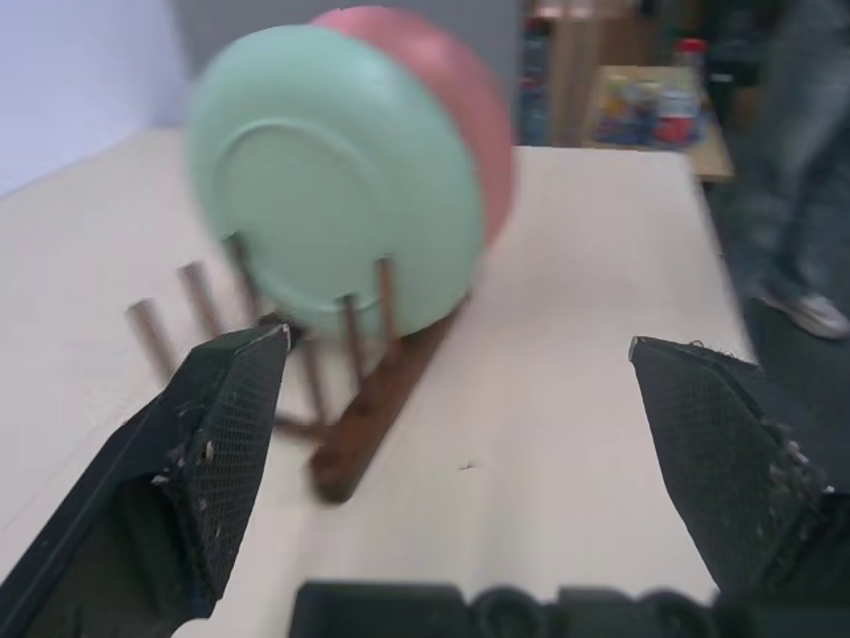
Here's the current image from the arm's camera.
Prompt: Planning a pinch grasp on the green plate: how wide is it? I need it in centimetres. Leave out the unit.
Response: 18.3

